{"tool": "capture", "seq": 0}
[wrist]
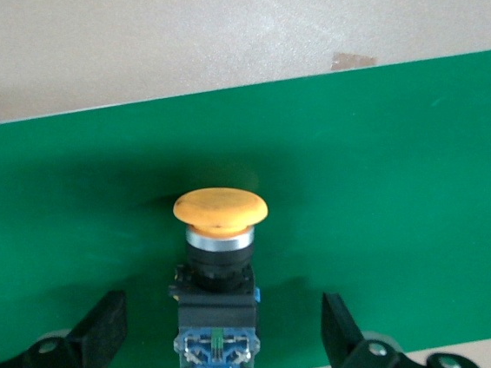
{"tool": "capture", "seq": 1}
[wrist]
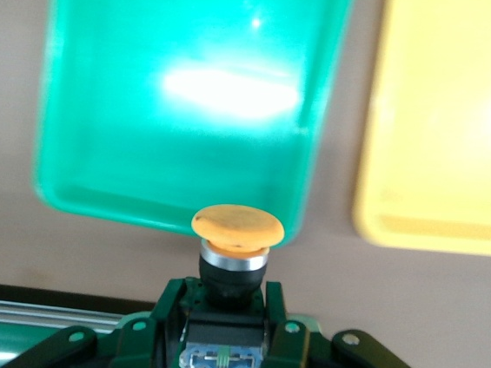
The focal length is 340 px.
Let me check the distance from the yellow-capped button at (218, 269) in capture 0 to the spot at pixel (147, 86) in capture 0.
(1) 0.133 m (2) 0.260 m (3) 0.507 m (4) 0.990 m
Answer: 1
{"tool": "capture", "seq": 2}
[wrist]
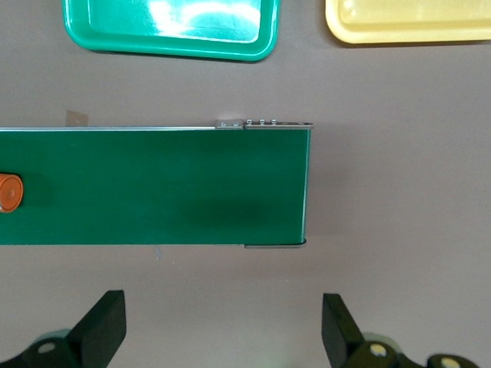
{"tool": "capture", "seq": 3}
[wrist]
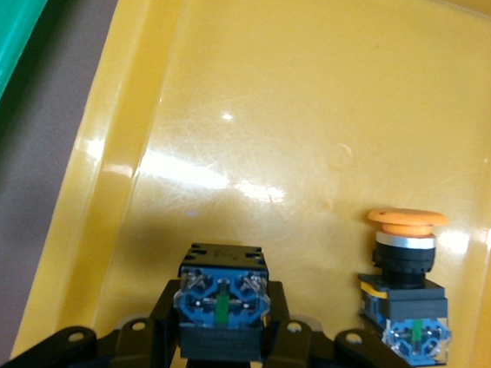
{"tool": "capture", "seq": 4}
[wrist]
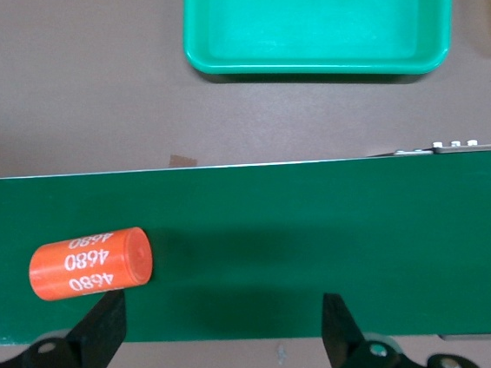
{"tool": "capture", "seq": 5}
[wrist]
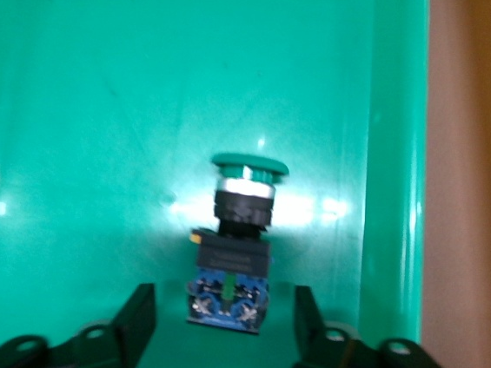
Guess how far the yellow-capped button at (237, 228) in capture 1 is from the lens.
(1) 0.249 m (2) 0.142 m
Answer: 2
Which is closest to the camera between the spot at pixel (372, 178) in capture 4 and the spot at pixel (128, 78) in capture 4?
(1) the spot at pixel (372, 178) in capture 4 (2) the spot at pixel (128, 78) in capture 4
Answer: 1
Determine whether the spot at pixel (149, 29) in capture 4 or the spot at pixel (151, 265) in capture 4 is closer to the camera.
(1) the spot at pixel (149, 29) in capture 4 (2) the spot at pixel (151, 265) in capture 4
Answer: 2
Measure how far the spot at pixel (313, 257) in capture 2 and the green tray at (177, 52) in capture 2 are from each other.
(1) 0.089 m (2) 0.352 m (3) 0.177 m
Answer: 2
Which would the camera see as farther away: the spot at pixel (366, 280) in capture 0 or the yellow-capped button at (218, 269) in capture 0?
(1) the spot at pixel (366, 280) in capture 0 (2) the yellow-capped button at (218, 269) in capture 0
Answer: 1
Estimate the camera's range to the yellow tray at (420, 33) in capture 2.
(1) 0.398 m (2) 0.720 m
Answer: 1
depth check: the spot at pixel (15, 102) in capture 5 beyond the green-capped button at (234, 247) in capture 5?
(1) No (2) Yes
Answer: 2
